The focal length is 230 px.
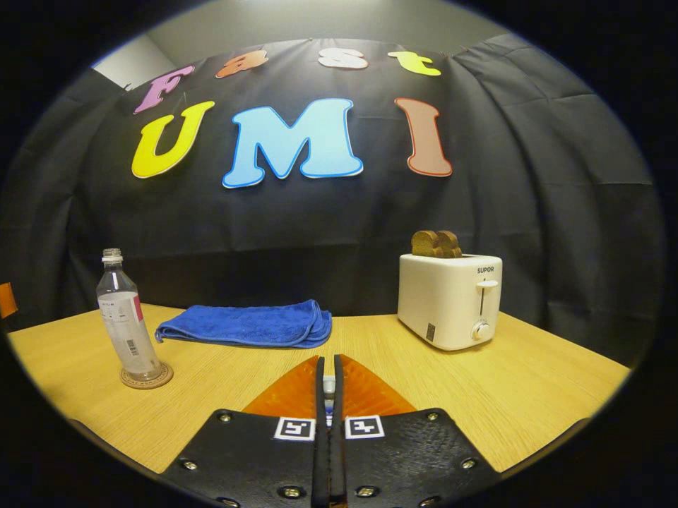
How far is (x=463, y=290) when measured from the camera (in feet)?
0.932

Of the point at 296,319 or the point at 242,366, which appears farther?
the point at 296,319

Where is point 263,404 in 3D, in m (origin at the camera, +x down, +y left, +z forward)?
(0.078, 0.033, 0.077)

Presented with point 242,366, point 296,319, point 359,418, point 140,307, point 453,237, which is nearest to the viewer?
point 359,418

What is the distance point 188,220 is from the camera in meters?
0.490

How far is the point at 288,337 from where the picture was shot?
356mm

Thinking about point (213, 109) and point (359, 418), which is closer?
point (359, 418)

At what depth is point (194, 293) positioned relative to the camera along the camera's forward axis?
0.512 meters

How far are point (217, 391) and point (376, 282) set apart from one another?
1.390 ft

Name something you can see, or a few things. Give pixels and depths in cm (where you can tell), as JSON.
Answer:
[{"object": "folded blue towel", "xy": [248, 325], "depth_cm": 39.6}, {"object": "round coaster", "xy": [146, 378]}, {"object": "white toaster", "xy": [449, 300], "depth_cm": 29.5}, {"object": "table", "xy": [530, 395]}]

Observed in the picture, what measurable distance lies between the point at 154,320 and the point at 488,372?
2.233ft

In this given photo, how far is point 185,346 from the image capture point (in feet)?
0.989

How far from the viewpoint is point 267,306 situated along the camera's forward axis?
519mm

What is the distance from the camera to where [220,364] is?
10.52 inches

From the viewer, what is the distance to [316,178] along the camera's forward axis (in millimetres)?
512

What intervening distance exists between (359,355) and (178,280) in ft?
1.703

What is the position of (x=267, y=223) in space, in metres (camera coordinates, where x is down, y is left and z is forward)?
(-0.082, 0.167, 0.506)

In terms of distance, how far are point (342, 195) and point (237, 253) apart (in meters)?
0.296
